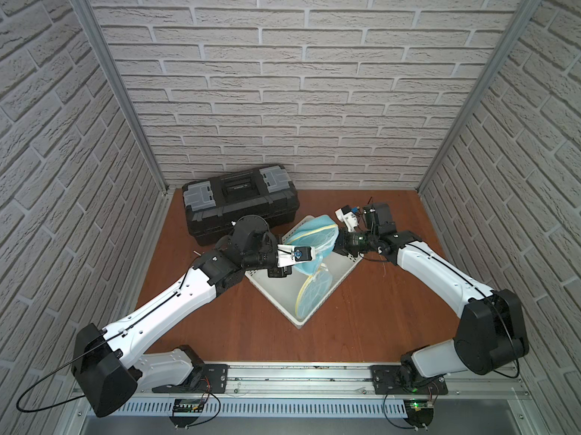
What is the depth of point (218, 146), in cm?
110.3
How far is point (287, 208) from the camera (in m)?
1.005
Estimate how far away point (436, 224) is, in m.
1.167
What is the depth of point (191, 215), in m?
0.912
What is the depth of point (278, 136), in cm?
106.5
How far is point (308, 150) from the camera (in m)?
1.117
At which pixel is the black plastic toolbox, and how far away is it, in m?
(212, 208), 0.930 m
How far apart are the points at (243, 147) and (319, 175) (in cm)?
36.6
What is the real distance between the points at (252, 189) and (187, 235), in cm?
28.1
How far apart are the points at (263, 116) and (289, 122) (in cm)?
10.1
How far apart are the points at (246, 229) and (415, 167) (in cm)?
94.6
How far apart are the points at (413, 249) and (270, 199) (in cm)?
51.2
